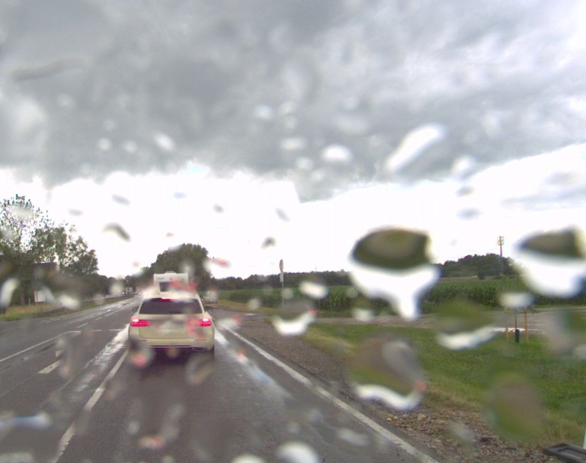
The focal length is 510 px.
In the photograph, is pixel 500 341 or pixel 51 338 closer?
pixel 51 338

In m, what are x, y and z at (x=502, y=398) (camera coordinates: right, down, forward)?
(3.01, 2.54, 8.66)

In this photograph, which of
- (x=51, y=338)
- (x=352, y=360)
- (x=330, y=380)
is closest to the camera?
(x=330, y=380)

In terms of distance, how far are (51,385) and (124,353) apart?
13.7ft

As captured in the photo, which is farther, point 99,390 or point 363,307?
point 363,307

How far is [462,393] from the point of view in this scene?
8.37 m

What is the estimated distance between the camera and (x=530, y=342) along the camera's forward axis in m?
16.8

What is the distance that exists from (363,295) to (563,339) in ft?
61.1

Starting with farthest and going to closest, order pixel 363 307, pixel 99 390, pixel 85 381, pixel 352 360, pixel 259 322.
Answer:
pixel 363 307, pixel 259 322, pixel 352 360, pixel 85 381, pixel 99 390

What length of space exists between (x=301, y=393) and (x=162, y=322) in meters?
3.64

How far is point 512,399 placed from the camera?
932 centimetres

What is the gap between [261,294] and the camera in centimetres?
5585

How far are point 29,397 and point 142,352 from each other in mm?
3352

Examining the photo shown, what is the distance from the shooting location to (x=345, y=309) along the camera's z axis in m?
35.7

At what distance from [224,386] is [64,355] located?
17.6 feet

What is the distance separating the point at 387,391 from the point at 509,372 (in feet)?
17.9

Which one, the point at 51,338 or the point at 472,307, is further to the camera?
the point at 472,307

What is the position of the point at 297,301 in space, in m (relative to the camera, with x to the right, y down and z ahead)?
(0.05, 5.50, 41.50)

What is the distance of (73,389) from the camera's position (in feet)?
22.9

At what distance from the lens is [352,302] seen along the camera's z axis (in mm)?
35845

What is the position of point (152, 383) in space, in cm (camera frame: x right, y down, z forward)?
(-224, 238, 774)

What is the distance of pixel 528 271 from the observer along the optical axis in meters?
16.9

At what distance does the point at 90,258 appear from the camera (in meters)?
63.0
